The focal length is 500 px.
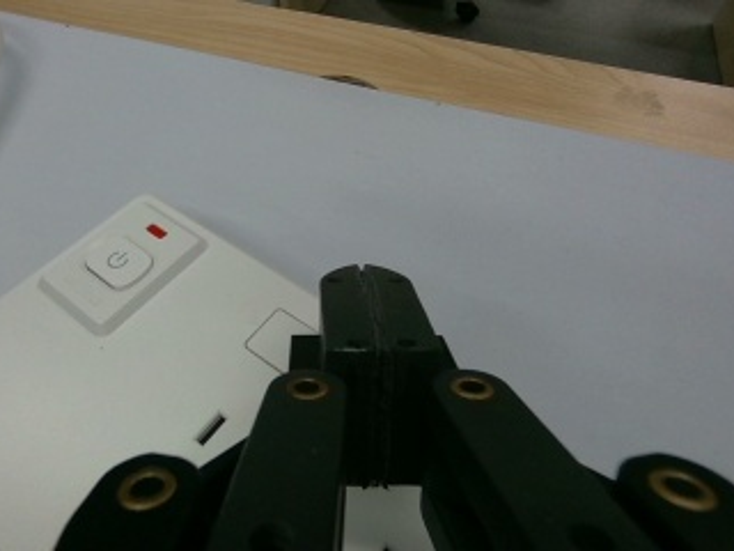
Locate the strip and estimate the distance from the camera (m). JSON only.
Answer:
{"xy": [97, 379], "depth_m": 0.109}

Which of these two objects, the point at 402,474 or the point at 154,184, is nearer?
the point at 402,474

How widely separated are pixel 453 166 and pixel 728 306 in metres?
0.101

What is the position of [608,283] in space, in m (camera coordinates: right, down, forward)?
(0.078, 0.003, 0.170)

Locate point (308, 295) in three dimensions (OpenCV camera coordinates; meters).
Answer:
(-0.015, 0.005, 0.128)

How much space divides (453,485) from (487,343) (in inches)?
3.45

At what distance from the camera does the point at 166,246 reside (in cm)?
13.2

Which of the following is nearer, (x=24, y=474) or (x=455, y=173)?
(x=24, y=474)

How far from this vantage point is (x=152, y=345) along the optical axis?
11.6 cm

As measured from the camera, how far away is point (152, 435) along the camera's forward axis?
0.338 ft

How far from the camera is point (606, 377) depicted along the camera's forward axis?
0.489 feet

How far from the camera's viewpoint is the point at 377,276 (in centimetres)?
11.1

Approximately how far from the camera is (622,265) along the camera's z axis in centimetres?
17.5

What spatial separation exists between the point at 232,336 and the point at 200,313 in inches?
0.44

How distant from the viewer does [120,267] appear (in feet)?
0.416

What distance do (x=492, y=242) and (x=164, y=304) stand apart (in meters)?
0.110

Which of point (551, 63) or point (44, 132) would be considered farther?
point (551, 63)

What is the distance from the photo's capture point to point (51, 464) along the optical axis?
0.321 ft
